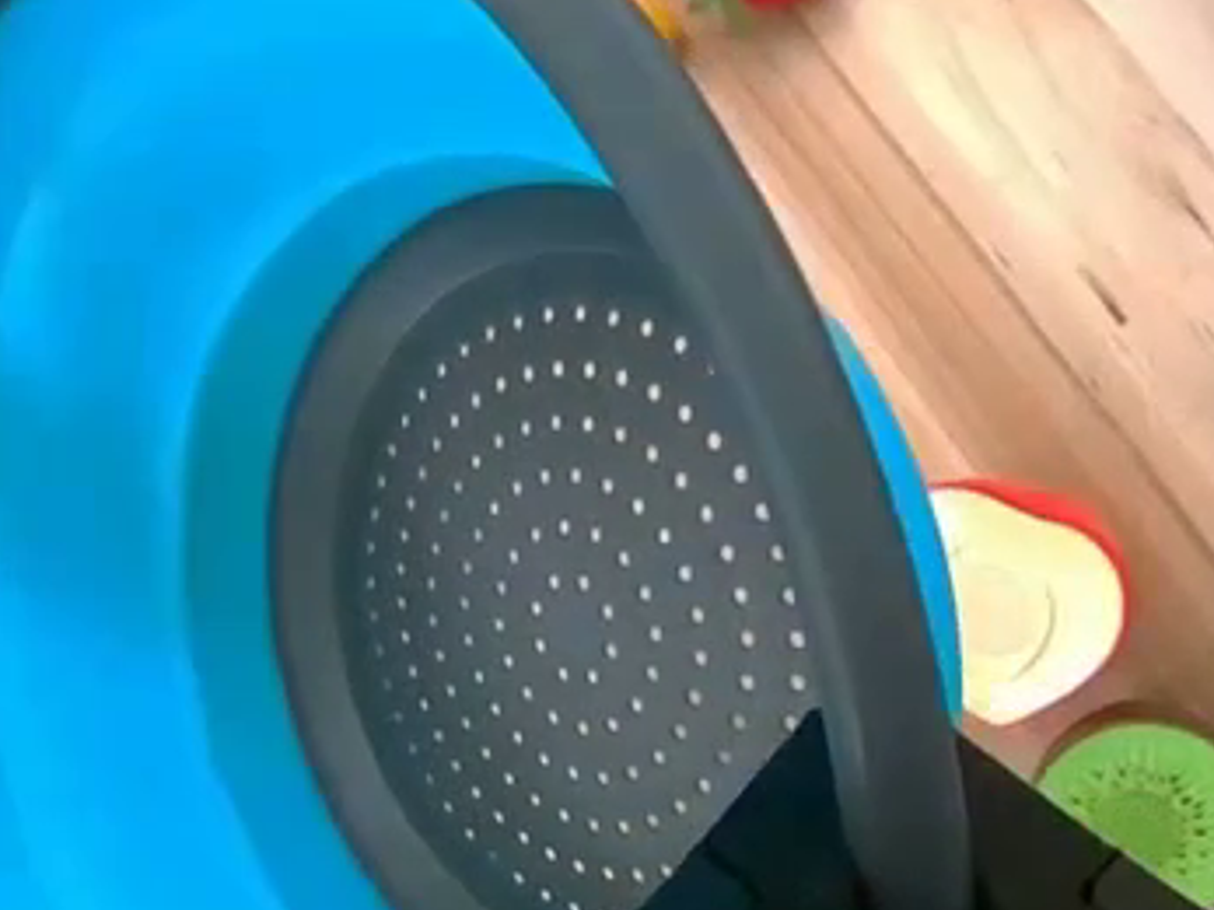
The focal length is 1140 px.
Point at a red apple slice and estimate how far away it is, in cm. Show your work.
Location: (1040, 589)
Edge pixels: (1022, 488), (1055, 703)
Span in the image = √((1055 - 1022)² + (703 - 488)²) = 218 px
True span ≈ 4.9 cm
Depth = focal length · true span / span in the image = 1140 · 4.9 / 218 = 25.6 cm
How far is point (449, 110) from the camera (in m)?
0.142
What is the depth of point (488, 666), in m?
0.178
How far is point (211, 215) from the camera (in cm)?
16.3
